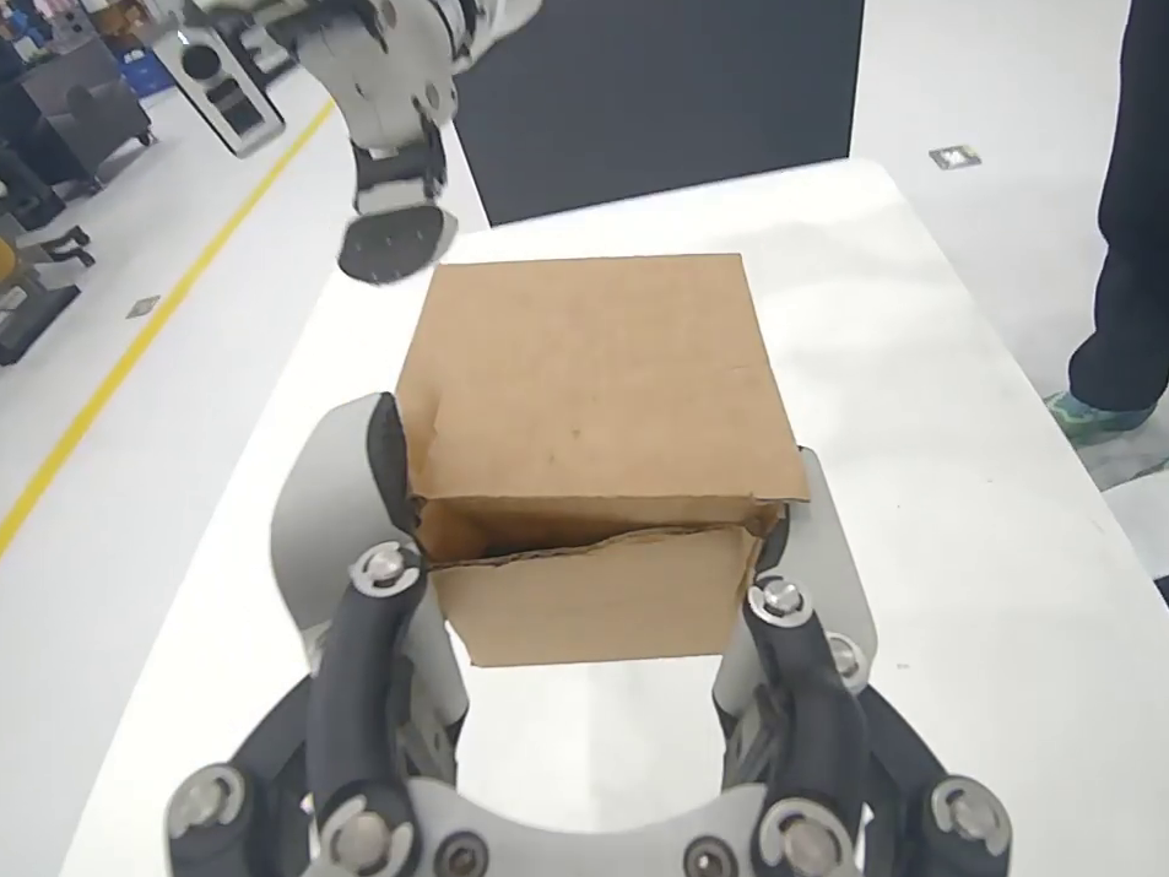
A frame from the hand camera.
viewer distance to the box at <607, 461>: 11.0 cm
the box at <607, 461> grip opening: 7.3 cm
